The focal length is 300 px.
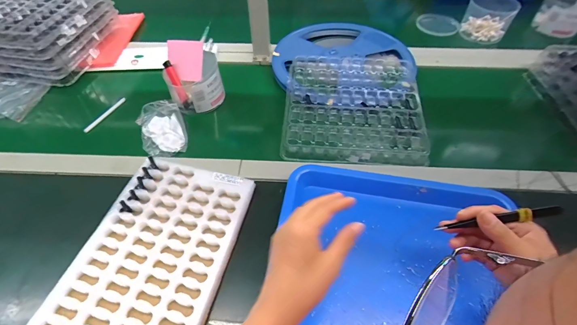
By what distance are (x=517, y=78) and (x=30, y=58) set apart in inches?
40.97

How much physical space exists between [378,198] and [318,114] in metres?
0.20

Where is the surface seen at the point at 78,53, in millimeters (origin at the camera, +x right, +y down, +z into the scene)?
(-472, -244, 676)

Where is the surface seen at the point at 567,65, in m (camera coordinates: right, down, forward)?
(0.548, -0.190, 0.591)

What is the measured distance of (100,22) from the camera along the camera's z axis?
73.1 cm

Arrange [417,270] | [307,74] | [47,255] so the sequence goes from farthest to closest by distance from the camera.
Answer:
[307,74] → [47,255] → [417,270]

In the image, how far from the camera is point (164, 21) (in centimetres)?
99.5

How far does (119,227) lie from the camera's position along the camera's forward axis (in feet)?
1.41

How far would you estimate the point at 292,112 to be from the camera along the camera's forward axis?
56.7 cm

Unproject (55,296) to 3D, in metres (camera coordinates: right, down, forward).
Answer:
(-0.287, 0.166, 0.372)

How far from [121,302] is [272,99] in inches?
23.37

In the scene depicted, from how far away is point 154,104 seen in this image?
577 millimetres

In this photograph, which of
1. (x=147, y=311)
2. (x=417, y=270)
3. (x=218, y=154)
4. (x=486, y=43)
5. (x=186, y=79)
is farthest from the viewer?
(x=218, y=154)

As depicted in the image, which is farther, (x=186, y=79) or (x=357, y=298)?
(x=186, y=79)

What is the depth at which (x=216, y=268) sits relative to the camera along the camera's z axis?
1.291 feet

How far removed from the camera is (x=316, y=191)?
478 millimetres

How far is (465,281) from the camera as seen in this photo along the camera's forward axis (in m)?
0.39

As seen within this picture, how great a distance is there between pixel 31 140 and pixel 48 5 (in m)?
0.30

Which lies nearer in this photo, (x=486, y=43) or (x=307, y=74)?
(x=307, y=74)

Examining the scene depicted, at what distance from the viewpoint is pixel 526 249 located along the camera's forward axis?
0.30m

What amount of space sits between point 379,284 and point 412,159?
9.00 inches

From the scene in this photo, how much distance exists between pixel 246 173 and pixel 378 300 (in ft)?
0.91
